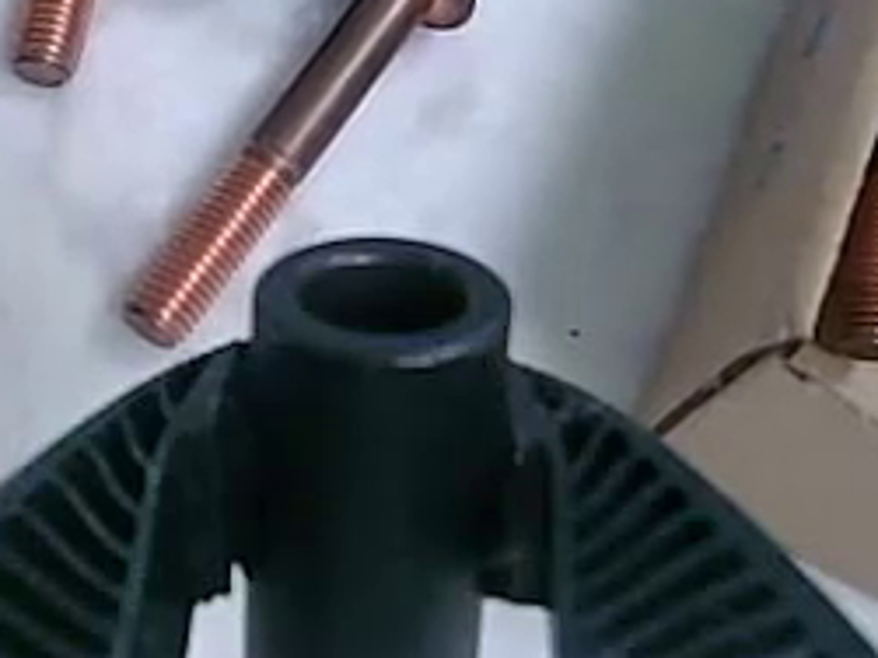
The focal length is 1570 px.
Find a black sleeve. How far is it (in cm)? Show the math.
Pixel: (376, 470)
Edges: (235, 501), (507, 495)
Size in pixels = √((507 − 235)² + (501 − 495)²) = 272 px
True size ≈ 2.1 cm
Depth = focal length × true size / size in pixels = 1570 × 2.1 / 272 = 12.1 cm
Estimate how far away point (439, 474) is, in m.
0.12
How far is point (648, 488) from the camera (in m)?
0.11
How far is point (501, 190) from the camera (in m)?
0.24
